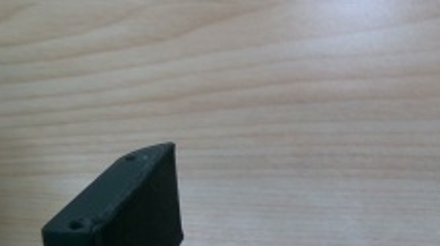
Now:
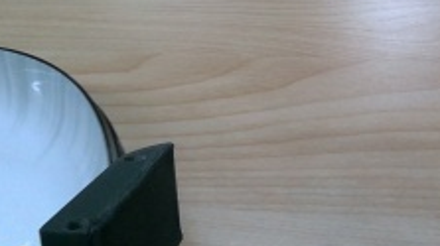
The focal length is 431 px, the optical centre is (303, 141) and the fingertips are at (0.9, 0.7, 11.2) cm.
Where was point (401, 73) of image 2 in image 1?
[315, 18]
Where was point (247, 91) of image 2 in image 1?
[136, 43]
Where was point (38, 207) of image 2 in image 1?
out of view
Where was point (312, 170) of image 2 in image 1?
[205, 129]
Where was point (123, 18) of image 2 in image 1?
out of view
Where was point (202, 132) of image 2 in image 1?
[77, 91]
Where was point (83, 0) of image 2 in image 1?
out of view
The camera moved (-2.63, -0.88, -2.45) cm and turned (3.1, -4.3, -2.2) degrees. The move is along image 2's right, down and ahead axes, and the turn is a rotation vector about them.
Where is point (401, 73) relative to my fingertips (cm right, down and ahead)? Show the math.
Same point in image 1: (315, 18)
Lens distortion: small
With the camera's turn undone = (315, 18) rotated by (-3.1, 4.3, 2.2) degrees = (351, 43)
Disparity in x = 351 − 401 = -50 px
Pixels from centre = 351 − 303 = 48 px
Depth = (focal length × move right − pixels from centre × move ahead) / disparity = (431 × (-2.63) − 48 × (-2.45)) / (-50) = (-1133.53 − (-117.6)) / (-50) = -1015.93 / (-50) = 20.3 cm
Right of the camera = (x − centre x) × depth / focal length = (401 − 303) × 20.3 / 431 = 4.6 cm
Down from the camera = (y − centre y) × depth / focal length = (73 − 141) × 20.3 / 431 = -3.2 cm
Offset = (right, down, depth) − fingertips = (4.6, -3.2, 20.3) − (0.9, 0.7, 11.2) = (3.7, -3.9, 9.1) cm
Between the fingers? no
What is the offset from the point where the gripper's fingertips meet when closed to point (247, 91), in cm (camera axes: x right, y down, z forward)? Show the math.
Same point in image 1: (136, 43)
Lens distortion: small
With the camera's turn undone = (136, 43) rotated by (-3.1, 4.3, 2.2) degrees = (177, 64)
Disparity in x = 177 − 247 = -70 px
Pixels from centre = 177 − 303 = -126 px
Depth = (focal length × move right − pixels from centre × move ahead) / disparity = (431 × (-2.63) − (-126) × (-2.45)) / (-70) = (-1133.53 − 308.7) / (-70) = -1442.23 / (-70) = 20.6 cm
Right of the camera = (x − centre x) × depth / focal length = (247 − 303) × 20.6 / 431 = -2.7 cm
Down from the camera = (y − centre y) × depth / focal length = (91 − 141) × 20.6 / 431 = -2.4 cm
Offset = (right, down, depth) − fingertips = (-2.7, -2.4, 20.6) − (0.9, 0.7, 11.2) = (-3.6, -3.1, 9.4) cm
Between the fingers? no
